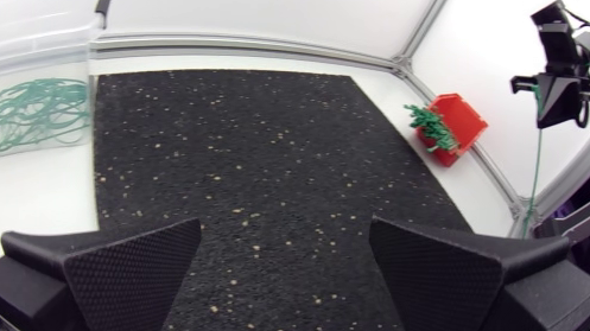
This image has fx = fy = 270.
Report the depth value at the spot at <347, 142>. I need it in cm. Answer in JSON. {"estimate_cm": 48.3}
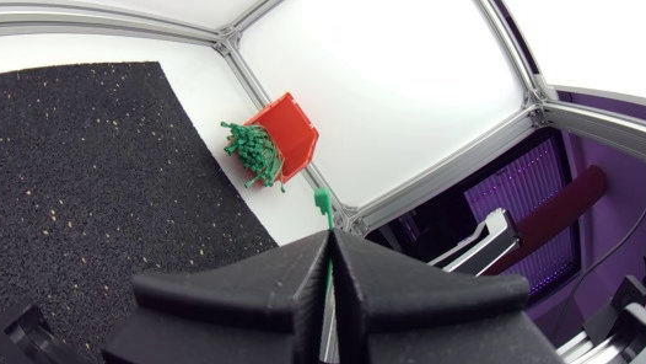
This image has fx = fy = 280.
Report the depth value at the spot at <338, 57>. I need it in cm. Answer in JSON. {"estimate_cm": 74.8}
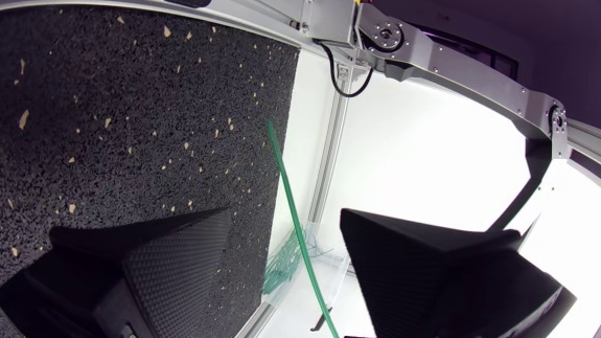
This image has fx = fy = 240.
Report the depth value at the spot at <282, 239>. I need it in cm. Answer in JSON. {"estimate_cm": 59.3}
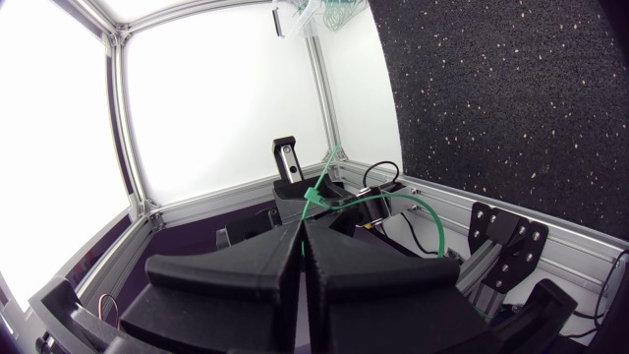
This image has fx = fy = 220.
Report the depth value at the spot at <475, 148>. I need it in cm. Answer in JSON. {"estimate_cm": 30.4}
